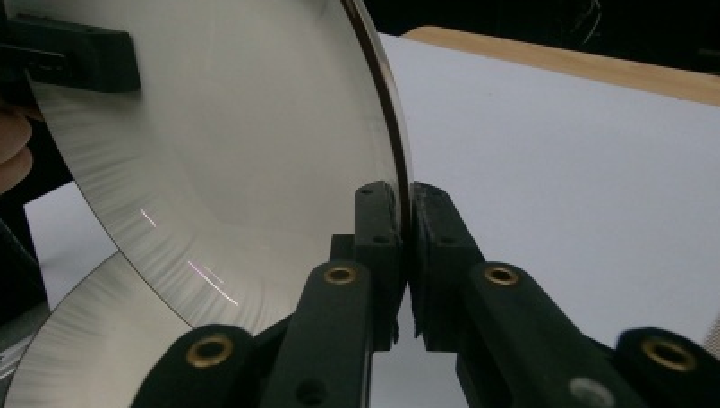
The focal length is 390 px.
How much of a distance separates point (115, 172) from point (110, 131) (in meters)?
0.019

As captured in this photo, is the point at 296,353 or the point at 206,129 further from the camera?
the point at 206,129

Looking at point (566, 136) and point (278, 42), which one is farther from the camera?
point (566, 136)

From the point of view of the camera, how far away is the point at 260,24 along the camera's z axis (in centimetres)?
11.6

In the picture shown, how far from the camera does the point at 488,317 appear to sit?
2.38 inches

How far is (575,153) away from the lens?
0.310 metres

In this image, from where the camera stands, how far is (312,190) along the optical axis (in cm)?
13.9

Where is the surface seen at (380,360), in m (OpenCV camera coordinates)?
(0.011, 0.087, 0.214)

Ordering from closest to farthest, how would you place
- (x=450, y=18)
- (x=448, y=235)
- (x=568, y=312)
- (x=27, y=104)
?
(x=448, y=235) → (x=27, y=104) → (x=568, y=312) → (x=450, y=18)

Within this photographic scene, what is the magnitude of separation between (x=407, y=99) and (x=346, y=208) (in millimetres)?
321

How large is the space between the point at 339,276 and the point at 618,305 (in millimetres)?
205

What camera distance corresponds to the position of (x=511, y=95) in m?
0.392

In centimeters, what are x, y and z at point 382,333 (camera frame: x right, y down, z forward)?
(0.5, 2.6, 7.9)

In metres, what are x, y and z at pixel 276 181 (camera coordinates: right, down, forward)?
(-0.032, -0.009, 0.150)

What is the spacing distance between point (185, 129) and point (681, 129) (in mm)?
362

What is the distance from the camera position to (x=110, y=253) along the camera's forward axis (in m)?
0.325

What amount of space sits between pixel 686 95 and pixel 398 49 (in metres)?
0.329

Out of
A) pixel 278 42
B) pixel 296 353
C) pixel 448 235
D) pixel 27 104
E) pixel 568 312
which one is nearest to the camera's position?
pixel 296 353

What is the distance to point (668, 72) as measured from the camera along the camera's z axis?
0.403m

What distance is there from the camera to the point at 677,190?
0.855 ft

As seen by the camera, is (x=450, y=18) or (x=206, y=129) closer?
(x=206, y=129)

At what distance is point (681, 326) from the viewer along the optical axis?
19.5 cm

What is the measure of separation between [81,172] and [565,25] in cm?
182.9
